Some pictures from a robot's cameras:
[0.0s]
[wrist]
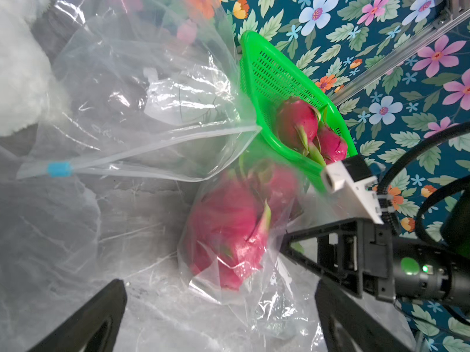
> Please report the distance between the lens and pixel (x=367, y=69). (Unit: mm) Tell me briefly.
Depth: 683 millimeters.
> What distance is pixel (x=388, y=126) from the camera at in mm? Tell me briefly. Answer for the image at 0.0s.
675 millimeters from the camera.
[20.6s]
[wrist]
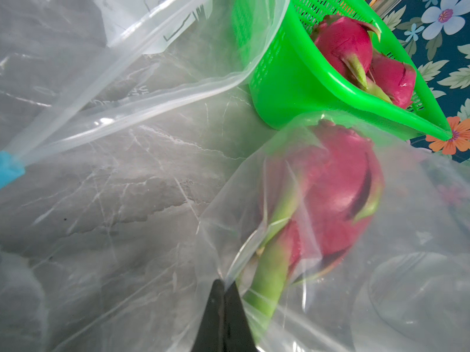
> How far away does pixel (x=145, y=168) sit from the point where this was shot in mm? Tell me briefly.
Pixel (x=145, y=168) sits about 148 millimeters away.
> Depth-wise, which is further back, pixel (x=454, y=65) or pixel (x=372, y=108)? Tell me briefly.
Pixel (x=454, y=65) is the farther one.
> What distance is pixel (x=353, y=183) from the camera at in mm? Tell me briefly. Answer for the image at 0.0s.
Looks like 234 millimeters.
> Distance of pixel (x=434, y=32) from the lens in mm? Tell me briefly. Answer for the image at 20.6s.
The camera is 519 millimeters from pixel (x=434, y=32).
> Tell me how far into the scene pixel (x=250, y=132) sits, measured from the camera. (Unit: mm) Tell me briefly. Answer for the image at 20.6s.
Its depth is about 226 millimeters.
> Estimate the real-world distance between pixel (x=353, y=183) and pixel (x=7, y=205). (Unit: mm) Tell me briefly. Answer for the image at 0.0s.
Best guess: 334 millimeters.
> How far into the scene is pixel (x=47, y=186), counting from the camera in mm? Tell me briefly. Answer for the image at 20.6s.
Close to 114 millimeters.
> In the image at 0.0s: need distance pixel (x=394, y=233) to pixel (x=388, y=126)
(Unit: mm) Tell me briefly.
The distance is about 608 millimeters.
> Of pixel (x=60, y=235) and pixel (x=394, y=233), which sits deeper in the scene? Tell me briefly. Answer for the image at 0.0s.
Pixel (x=394, y=233) is more distant.
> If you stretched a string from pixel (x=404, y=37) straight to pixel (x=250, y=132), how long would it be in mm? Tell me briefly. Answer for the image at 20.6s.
Looks like 640 millimeters.
